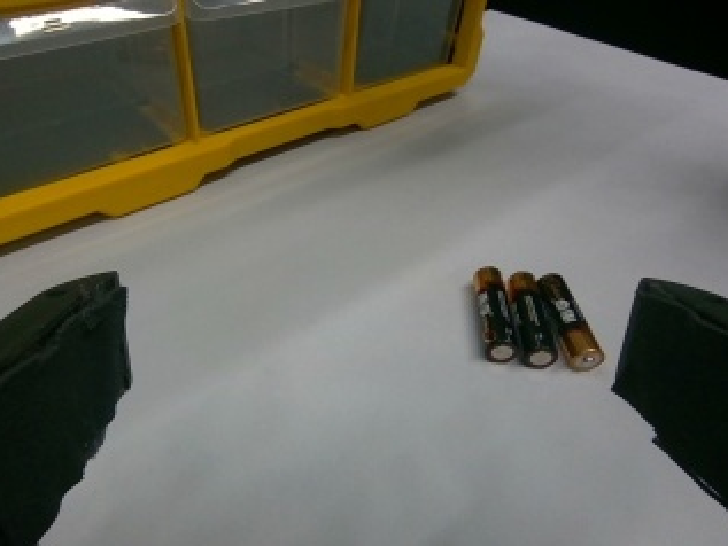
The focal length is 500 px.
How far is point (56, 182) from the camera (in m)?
0.255
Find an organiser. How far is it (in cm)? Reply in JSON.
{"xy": [51, 111], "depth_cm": 23.9}
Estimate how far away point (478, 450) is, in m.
0.186
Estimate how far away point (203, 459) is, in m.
0.178
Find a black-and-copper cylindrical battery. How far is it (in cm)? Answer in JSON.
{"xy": [538, 345], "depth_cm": 20.9}
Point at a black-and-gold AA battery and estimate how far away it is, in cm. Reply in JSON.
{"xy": [577, 340], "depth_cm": 21.1}
